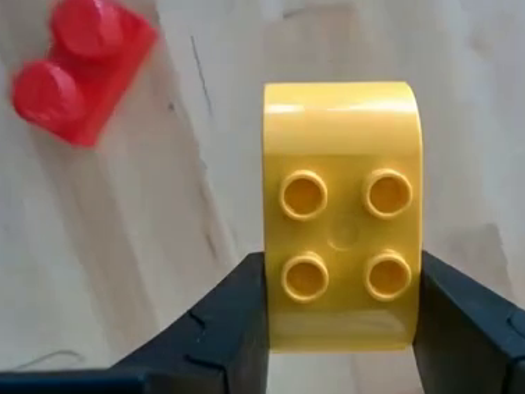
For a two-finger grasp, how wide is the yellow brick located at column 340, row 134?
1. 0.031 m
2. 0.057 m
1.
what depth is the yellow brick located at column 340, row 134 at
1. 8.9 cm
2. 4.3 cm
1.
